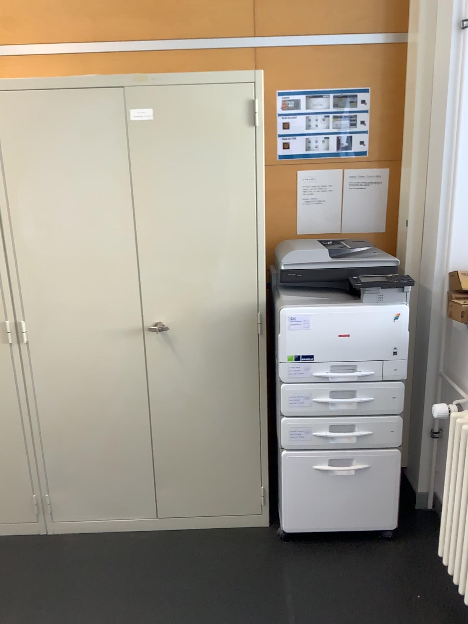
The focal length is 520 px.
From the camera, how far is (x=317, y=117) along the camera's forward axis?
7.76 feet

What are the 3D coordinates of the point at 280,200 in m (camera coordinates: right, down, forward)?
(0.23, -0.50, 2.47)

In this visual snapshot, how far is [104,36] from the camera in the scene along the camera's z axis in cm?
229

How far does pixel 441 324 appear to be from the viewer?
219 centimetres

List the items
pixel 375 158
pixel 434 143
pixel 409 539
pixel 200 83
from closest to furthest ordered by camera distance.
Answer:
pixel 200 83, pixel 434 143, pixel 409 539, pixel 375 158

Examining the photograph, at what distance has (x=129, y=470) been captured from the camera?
2.26m

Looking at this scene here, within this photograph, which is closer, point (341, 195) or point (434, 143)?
point (434, 143)

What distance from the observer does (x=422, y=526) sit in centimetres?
232

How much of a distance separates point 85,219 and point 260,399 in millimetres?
1142

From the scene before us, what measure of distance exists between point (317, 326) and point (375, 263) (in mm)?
360

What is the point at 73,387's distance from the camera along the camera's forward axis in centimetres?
216

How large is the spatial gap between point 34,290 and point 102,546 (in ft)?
3.74

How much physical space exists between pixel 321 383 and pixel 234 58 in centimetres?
147

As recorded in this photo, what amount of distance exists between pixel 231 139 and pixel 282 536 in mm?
1666

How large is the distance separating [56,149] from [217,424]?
1262 millimetres

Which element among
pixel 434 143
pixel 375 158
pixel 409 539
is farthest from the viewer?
pixel 375 158

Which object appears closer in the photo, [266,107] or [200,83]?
[200,83]

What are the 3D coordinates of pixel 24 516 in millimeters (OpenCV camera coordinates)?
(-933, 946, 2318)

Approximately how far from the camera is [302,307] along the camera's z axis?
192 centimetres

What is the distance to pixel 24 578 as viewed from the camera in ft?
6.79

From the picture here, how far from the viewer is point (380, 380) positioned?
2025 mm

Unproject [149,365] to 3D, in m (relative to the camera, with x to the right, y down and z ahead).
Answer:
(-0.35, 0.25, 2.12)
